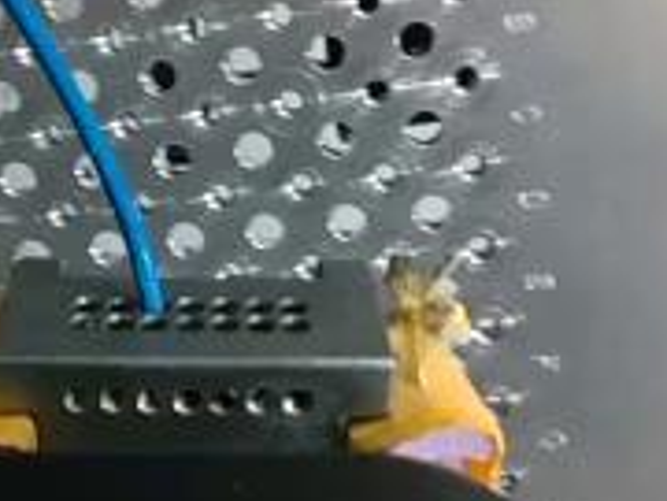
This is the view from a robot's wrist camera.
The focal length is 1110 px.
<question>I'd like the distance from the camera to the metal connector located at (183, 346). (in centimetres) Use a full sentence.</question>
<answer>The metal connector located at (183, 346) is at a depth of 11.9 cm.</answer>
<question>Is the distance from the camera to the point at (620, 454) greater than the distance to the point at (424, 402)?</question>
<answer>yes</answer>
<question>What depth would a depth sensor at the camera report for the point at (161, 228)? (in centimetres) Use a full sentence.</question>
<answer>The scene depth at the point at (161, 228) is 27.5 cm.</answer>
